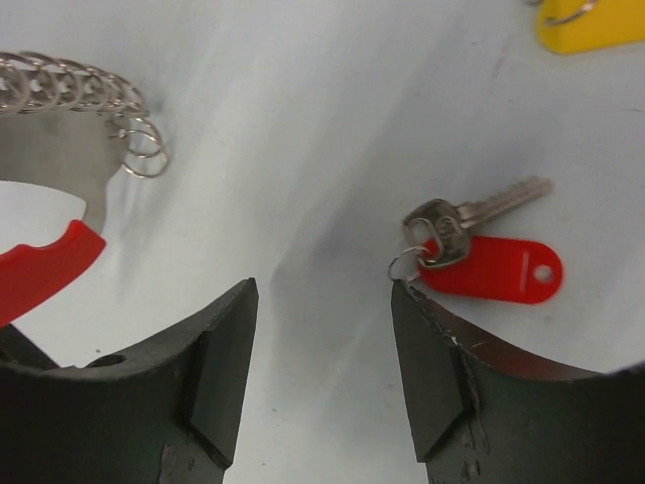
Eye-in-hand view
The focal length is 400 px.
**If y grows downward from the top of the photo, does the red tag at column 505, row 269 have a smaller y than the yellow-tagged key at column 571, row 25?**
no

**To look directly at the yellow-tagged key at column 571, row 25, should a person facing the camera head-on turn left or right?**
left

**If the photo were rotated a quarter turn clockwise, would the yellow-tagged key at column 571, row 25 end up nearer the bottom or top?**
bottom

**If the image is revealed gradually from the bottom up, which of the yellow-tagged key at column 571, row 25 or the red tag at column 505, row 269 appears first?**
the red tag

